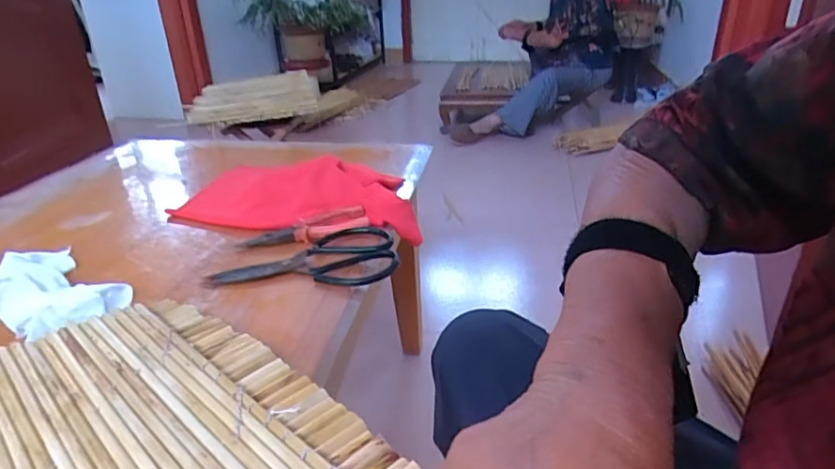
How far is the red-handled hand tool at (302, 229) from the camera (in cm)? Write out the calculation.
Opposite edges: (239, 247), (364, 209)
Real size parallel to the image plane ≈ 15.8 cm
Apparent size = √((364 − 239)² + (247 − 209)²) = 131 px
Focal length ≈ 530 px
Depth = focal length × real size / apparent size = 530 × 15.8 / 131 = 63.9 cm
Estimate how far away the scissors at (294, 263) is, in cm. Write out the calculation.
Opposite edges: (205, 283), (394, 245)
Real size parallel to the image plane ≈ 21.2 cm
Apparent size = √((394 − 205)² + (283 − 245)²) = 193 px
Depth = focal length × real size / apparent size = 530 × 21.2 / 193 = 58.2 cm
